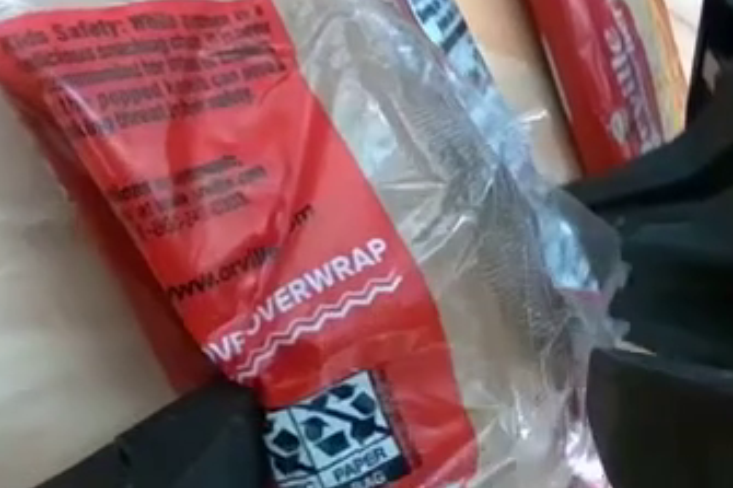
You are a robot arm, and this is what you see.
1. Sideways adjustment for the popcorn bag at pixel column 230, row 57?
left: 3.0 centimeters
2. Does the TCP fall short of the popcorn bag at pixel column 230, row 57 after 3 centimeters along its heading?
no
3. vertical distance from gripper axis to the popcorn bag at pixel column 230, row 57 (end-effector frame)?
up: 4.8 centimeters
